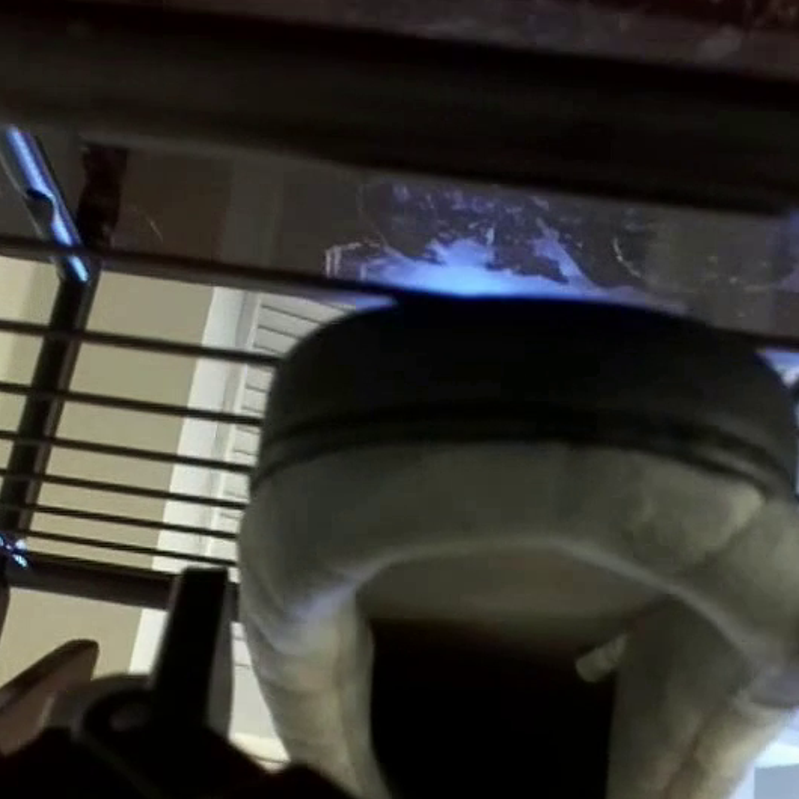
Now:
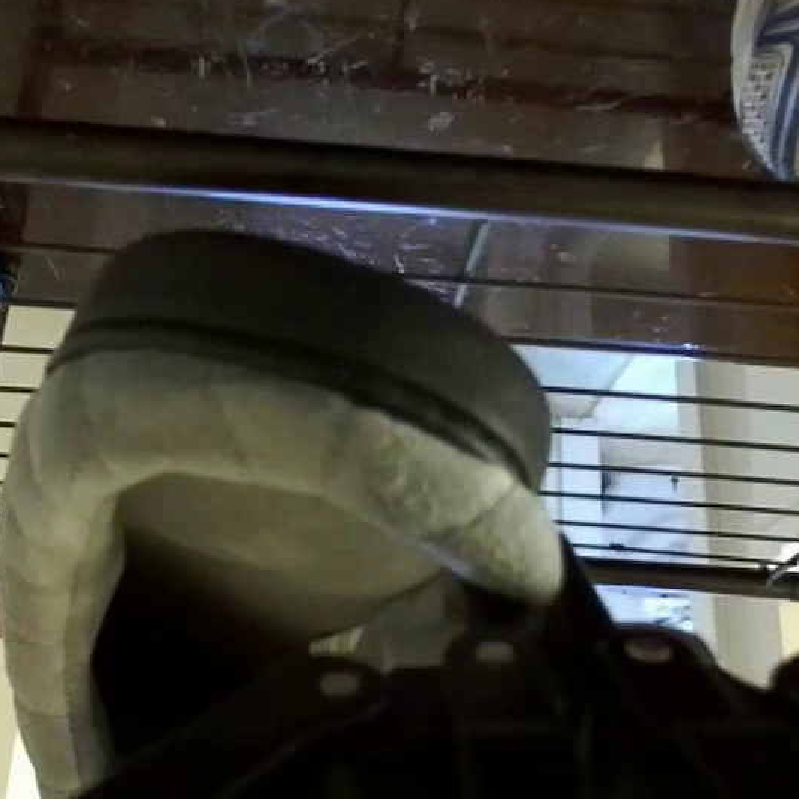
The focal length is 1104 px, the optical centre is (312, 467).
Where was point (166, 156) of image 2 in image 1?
[280, 81]
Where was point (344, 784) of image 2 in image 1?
on the gripper
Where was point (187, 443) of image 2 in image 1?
moved
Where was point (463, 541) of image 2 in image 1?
moved
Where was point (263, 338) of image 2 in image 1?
moved
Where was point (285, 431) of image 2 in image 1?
moved
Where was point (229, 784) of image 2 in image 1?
on the gripper
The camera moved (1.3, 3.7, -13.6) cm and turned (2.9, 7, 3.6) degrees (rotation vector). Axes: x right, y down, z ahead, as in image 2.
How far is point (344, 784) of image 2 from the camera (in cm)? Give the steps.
Match in image 1: it moves with the camera, so can't triangulate
Depth ~ 11.7 cm
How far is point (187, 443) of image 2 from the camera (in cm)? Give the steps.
Match in image 1: it moved, so can't triangulate
Depth ~ 13.1 cm
